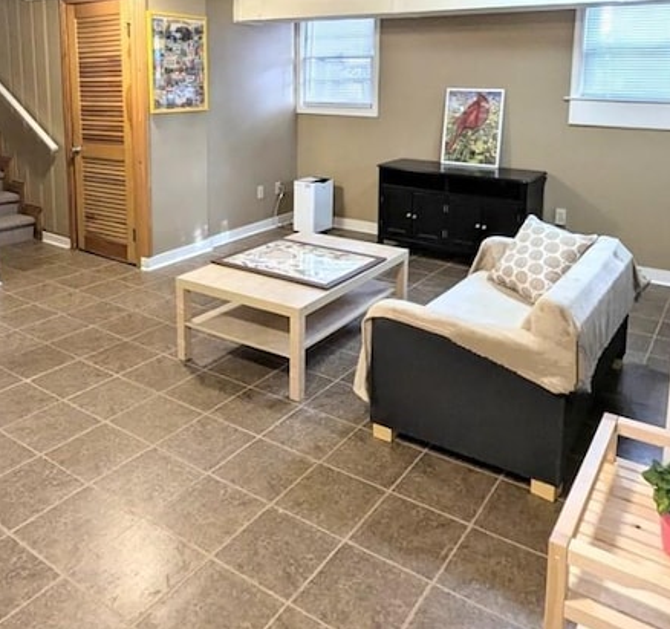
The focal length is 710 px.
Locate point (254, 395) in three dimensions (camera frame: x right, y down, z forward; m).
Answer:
(-0.41, 0.40, 3.55)

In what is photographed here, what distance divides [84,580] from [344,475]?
3.53 feet

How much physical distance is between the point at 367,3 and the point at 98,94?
7.37 feet

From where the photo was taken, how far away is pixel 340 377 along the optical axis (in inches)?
150

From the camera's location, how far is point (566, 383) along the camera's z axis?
2.59 m

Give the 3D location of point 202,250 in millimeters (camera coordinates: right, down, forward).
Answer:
(-1170, -569, 6138)

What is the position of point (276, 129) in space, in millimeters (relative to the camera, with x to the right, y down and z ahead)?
(-577, -1809, 6772)

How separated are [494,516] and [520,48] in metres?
4.23

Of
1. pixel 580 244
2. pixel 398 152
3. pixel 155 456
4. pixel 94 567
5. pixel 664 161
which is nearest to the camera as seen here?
pixel 94 567

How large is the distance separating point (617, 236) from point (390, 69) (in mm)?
2445

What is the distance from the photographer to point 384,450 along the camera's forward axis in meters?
3.10

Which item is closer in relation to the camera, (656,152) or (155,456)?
(155,456)

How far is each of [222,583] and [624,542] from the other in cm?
122

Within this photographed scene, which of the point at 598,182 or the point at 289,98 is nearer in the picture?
the point at 598,182

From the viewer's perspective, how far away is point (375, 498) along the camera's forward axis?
276 centimetres

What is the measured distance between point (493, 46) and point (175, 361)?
379 centimetres

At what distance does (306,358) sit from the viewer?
3991mm

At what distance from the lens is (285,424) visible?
10.8 ft

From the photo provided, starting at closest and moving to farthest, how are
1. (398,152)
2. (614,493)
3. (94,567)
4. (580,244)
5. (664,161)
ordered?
(614,493) < (94,567) < (580,244) < (664,161) < (398,152)

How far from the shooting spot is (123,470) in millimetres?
2867

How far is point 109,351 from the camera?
4003 millimetres

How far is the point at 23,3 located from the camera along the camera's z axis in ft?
19.2
